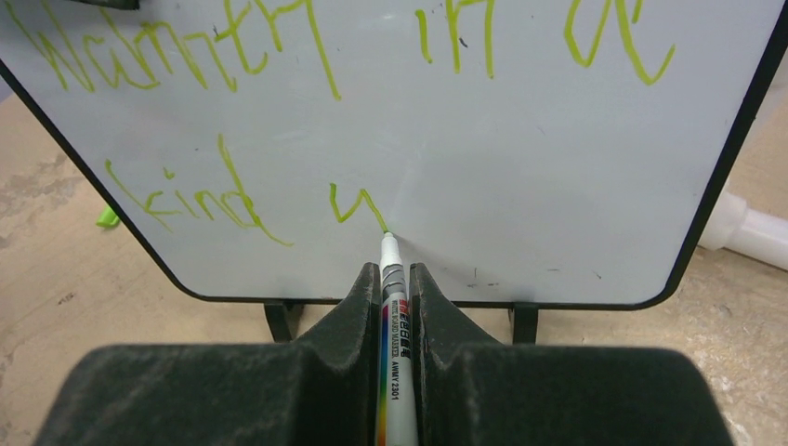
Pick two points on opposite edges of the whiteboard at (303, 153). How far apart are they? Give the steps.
Actual span ≈ 27.9 cm
Endpoints: (69, 153), (735, 153)
Span in pixels = 735 − 69 = 666 px
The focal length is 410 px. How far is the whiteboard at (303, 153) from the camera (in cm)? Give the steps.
Depth = focal length × actual span ÷ span in pixels = 410 × 27.9 ÷ 666 = 17.2 cm
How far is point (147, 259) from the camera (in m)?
0.327
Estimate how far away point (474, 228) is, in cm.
18.1
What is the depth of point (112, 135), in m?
0.177
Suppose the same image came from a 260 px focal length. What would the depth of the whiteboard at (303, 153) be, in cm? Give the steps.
Depth = focal length × actual span ÷ span in pixels = 260 × 27.9 ÷ 666 = 10.9 cm
